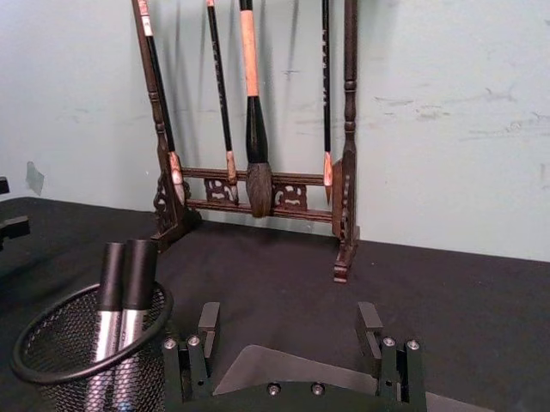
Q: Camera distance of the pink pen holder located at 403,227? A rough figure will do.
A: Pink pen holder not found.
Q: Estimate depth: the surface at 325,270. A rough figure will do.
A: Around 39 cm.
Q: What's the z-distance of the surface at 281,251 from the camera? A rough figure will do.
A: Around 44 cm.
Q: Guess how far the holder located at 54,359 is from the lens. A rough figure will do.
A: Around 21 cm.
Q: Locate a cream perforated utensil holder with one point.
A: Not in frame.
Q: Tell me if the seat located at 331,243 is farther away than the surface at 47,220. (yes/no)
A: No seat visible.
